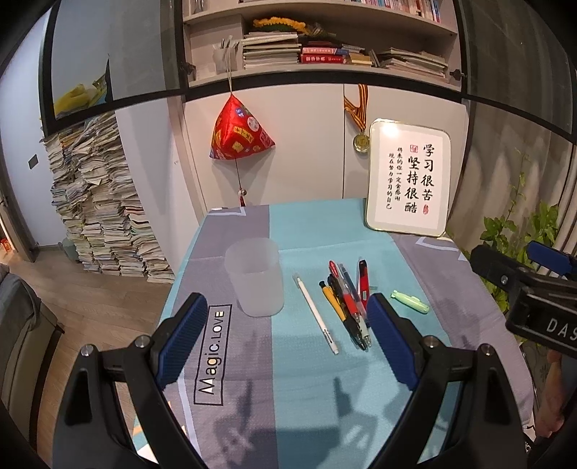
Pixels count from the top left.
The framed calligraphy board at <409, 182> would fall on which page of a book spread, right or left, if the image is printed mirrored?

Left.

Stretching a string straight from the camera to each, which of the red hanging ornament or the frosted plastic cup needs more string?

The red hanging ornament.

